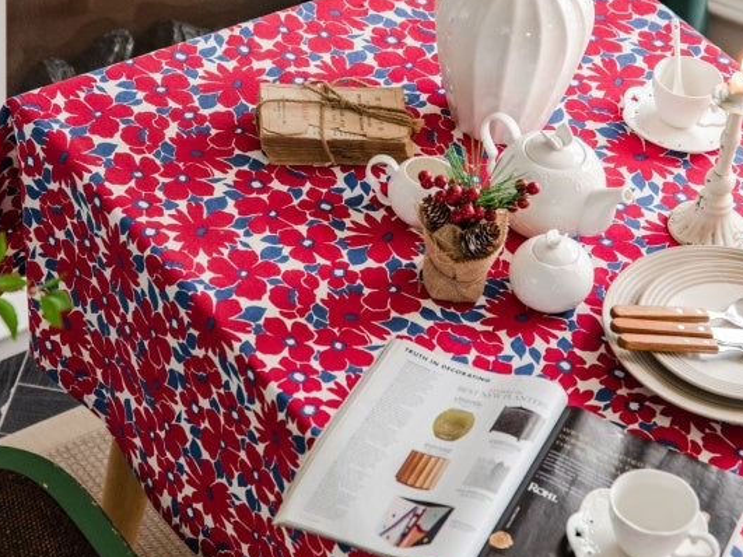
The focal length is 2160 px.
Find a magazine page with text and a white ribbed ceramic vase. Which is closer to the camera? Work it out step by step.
Magazine page with text: at (421, 456), depth ≈ 218.2 cm
White ribbed ceramic vase: at (511, 32), depth ≈ 245.3 cm
Comparison: 218.2 < 245.3
Closer: magazine page with text
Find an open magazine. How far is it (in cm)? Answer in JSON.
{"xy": [503, 498], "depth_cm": 213.2}
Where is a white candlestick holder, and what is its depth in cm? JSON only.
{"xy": [719, 182], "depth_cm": 240.2}
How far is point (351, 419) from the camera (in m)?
2.20
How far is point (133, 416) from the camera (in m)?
2.53
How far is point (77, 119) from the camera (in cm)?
253.7
